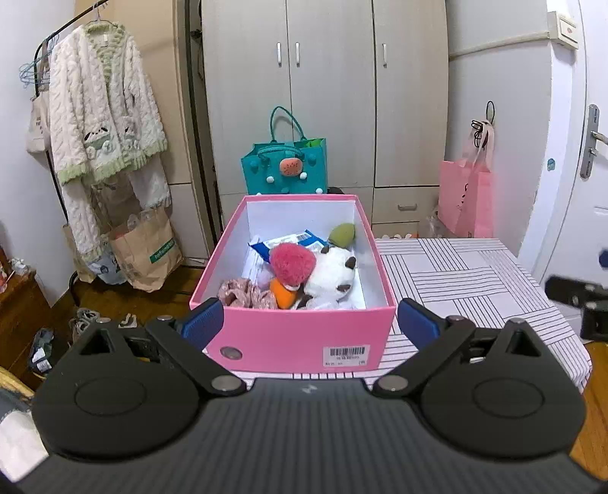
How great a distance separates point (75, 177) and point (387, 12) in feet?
4.400

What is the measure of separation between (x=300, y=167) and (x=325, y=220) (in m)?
0.513

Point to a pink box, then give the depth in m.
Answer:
[293, 338], 0.270 m

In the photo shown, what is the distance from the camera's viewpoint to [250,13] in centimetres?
85.7

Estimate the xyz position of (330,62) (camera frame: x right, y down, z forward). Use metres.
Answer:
(0.093, -0.680, 0.977)

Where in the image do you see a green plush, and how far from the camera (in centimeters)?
(342, 234), 49.6 centimeters

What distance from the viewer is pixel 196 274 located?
152.4 cm

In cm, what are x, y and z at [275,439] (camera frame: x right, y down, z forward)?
(-0.6, 3.9, 4.3)

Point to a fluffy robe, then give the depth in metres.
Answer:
[102, 125], 0.788 metres

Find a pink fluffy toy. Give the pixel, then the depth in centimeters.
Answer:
(293, 262), 38.0 centimeters

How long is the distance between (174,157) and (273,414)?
4.656ft

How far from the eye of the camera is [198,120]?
1.151 meters

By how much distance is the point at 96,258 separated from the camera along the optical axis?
901mm

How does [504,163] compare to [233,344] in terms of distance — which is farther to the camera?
[504,163]

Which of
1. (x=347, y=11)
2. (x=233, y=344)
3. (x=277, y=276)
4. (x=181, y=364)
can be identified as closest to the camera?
(x=181, y=364)

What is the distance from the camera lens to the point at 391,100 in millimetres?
1055

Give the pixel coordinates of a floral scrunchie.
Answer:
(247, 293)

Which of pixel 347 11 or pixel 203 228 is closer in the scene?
pixel 347 11

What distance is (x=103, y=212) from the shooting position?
1.314m

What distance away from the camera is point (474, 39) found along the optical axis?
75.9cm

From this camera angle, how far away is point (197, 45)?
3.401 ft

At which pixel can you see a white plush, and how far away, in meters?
(334,277), 0.383 meters

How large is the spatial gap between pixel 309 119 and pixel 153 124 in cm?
67.6
